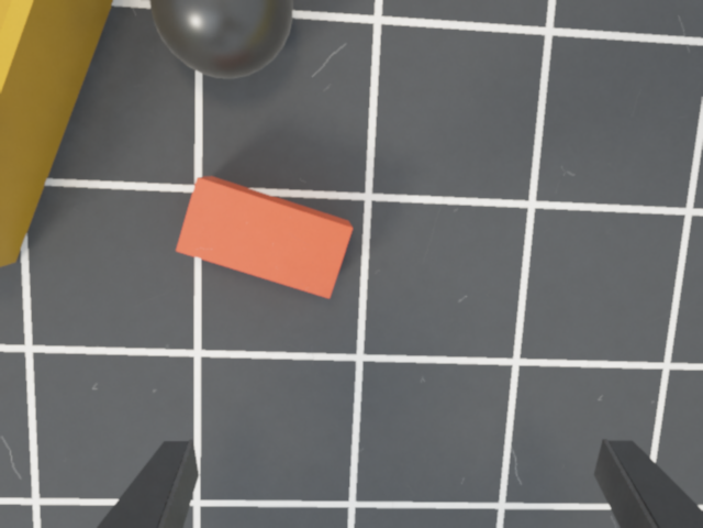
Prompt: Estimate the distance between the camera and point column 255, row 437. Answer in a sentence.
Response: Looking through the camera, point column 255, row 437 is about 20.6 cm away.

Prompt: Along the viewing direction, how far away is point column 406, row 413? Answer in a sentence.
Response: Along the camera's viewing axis, point column 406, row 413 is 20.8 cm out.

Prompt: What's the z-distance of point column 401, row 382 from the camera? Answer in a sentence.
Response: In camera coordinates, point column 401, row 382 has a depth of 20.6 cm.

Prompt: Which has the lower depth value, point column 391, row 487 or the block at pixel column 264, row 235? Answer in a sentence.
Response: Of point column 391, row 487 and the block at pixel column 264, row 235, the shallower in depth is the block at pixel column 264, row 235.

Prompt: Point column 3, row 183 nearer to the lens than point column 401, row 455?
Response: Yes.

